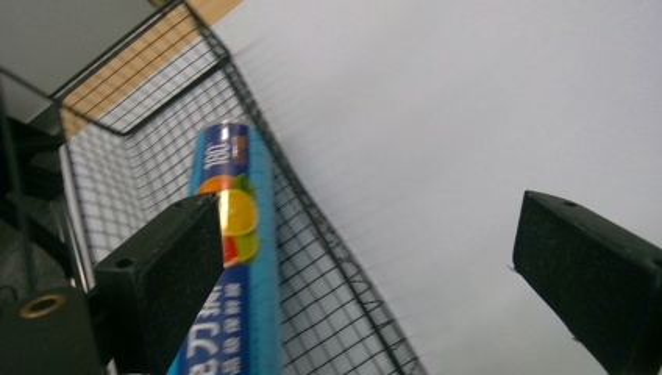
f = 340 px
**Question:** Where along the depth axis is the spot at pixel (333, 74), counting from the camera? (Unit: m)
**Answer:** It's 0.297 meters away.

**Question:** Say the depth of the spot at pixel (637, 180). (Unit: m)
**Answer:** The camera is 0.205 meters from the spot at pixel (637, 180).

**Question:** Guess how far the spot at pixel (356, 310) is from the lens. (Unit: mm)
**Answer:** Its depth is about 231 millimeters.

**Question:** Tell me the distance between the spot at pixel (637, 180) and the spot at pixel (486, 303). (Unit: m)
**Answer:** My estimate is 0.119 meters.

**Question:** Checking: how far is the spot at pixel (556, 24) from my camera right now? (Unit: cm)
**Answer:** 24.9 centimeters.

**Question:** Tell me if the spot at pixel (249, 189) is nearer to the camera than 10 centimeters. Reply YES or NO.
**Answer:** NO.

